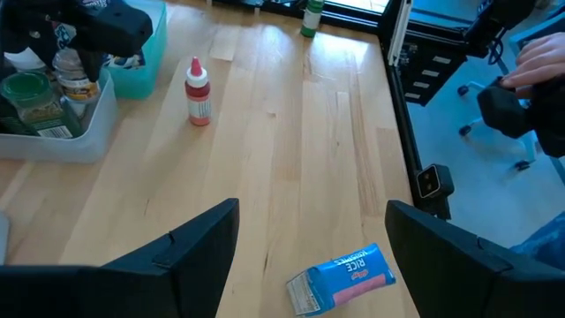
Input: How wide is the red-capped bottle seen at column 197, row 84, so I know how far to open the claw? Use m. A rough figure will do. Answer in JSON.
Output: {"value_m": 0.03}
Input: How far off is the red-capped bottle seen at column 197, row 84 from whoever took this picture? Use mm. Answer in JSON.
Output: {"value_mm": 390}
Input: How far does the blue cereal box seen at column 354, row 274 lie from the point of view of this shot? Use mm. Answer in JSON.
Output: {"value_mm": 252}
